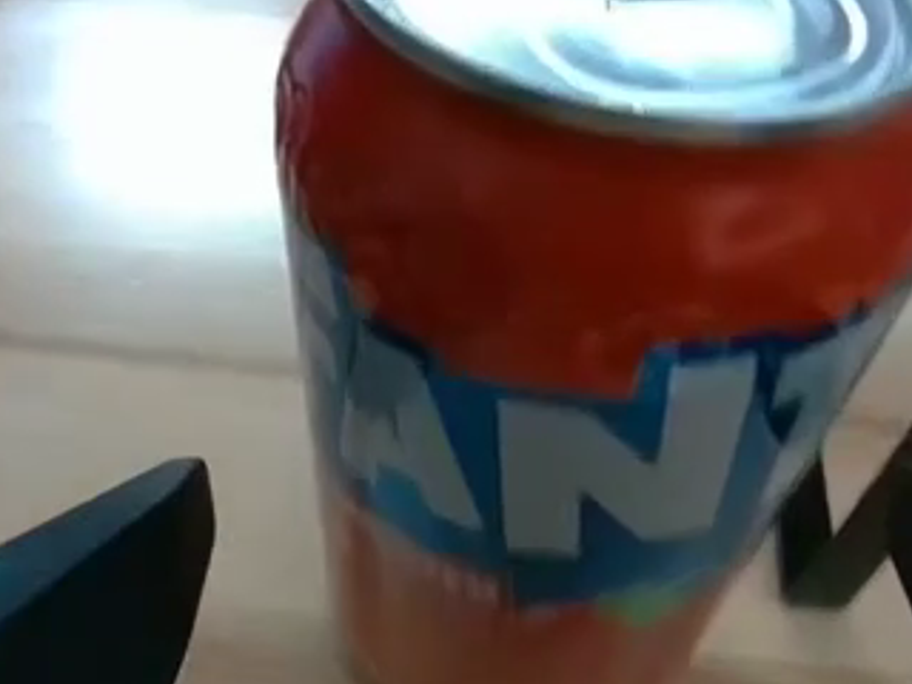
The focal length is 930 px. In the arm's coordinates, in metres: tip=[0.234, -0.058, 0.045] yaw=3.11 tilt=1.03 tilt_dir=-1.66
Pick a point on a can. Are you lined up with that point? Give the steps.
Can: pixel (619, 272)
Spot straight below the gripper: (554, 500)
Gap right in the picture ≈ -0.002 m
Gap up in the picture ≈ -0.003 m
Picture right, in the arm's axes = (cos(yaw), sin(yaw)) = (cos(3.11), sin(3.11)) = (-1.000, 0.032)
Picture up, in the arm's axes = (-sin(yaw), cos(yaw)) = (-0.032, -1.000)
Move = gap right · picture right + gap up · picture up = -0.002 · (-1.000, 0.032) + (-0.003) · (-0.032, -1.000) = (0.002, 0.003) m
New position = tip + move = (0.234, -0.058) + (0.002, 0.003) = (0.236, -0.055) m
Length of the move = √(0.002² + 0.003²) = 0.004 m
Lined up (within 0.02 m)? 0.004 < 0.02, so yes
